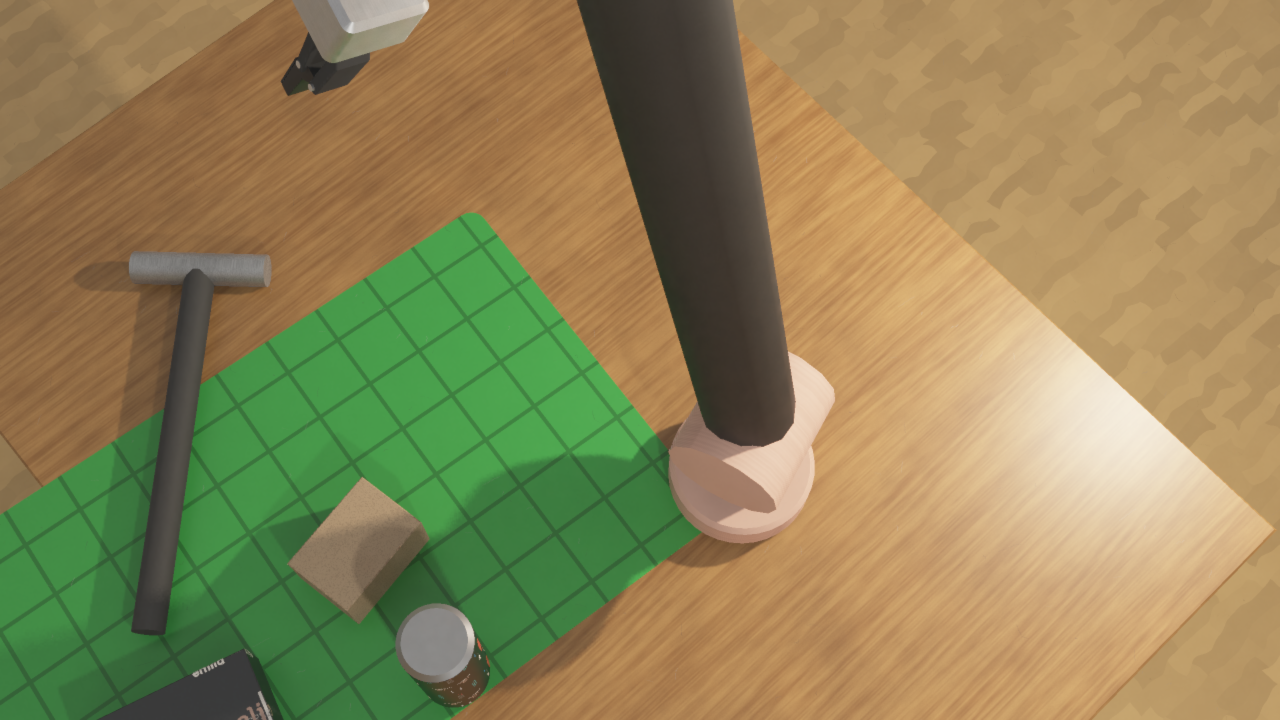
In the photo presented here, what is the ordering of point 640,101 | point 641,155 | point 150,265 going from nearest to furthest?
point 640,101, point 641,155, point 150,265

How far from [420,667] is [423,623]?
0.096 ft

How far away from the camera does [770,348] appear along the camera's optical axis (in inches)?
34.52

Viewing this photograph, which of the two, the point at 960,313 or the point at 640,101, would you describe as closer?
the point at 640,101

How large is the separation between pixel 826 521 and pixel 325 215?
19.42 inches

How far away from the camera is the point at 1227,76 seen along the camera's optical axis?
7.369ft

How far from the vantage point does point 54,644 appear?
42.98 inches

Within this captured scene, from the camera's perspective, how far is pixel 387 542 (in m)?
1.069

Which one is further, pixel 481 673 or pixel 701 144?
pixel 481 673

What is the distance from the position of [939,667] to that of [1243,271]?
4.197ft

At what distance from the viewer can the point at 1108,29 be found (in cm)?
227.4

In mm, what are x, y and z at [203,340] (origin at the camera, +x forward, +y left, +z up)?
(1164, 353, 16)

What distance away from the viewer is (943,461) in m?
1.154

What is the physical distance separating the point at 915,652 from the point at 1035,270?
1.146 m

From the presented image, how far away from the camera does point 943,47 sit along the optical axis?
225.8 cm

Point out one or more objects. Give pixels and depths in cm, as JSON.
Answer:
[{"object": "box", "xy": [359, 550], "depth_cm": 106.7}]

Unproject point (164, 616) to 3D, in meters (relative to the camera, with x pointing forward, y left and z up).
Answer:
(1.084, 0.358, -0.193)

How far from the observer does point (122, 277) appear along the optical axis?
3.944 ft
